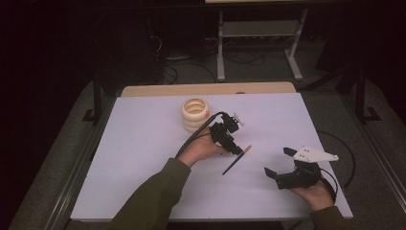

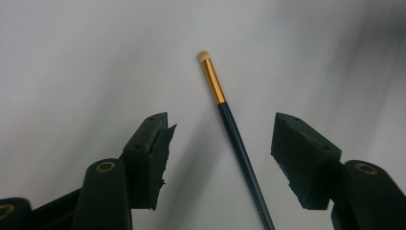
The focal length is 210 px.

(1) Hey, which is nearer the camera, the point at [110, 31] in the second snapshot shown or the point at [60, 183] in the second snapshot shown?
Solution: The point at [60, 183] in the second snapshot shown.
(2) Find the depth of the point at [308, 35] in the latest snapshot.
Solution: 18.5 centimetres.
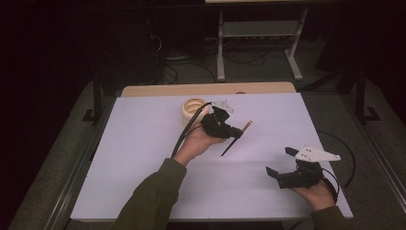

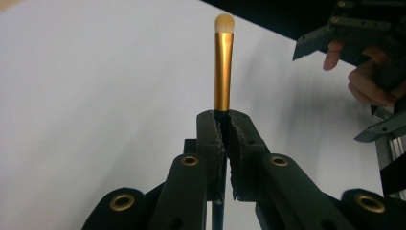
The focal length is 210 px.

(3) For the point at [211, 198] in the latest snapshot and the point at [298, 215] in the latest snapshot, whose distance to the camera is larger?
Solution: The point at [211, 198] in the latest snapshot.
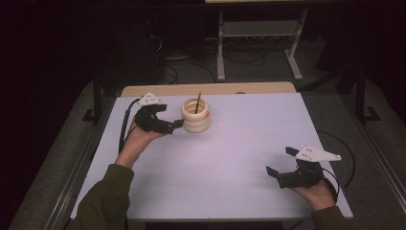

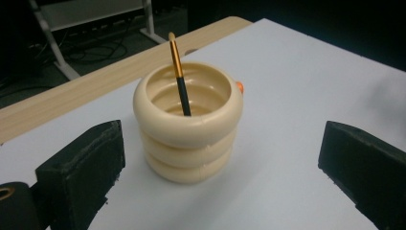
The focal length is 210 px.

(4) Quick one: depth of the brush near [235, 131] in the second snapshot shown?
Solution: 15.2 centimetres.
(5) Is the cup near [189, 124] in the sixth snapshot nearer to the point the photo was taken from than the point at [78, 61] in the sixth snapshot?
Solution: Yes.
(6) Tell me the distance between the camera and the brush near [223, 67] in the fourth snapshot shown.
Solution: 8.7 centimetres.
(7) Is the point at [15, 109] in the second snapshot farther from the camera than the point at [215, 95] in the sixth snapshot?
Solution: No.
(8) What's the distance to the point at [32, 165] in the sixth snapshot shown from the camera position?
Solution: 23.5 centimetres.
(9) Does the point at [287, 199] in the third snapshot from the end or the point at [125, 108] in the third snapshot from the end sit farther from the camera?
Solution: The point at [125, 108] in the third snapshot from the end.
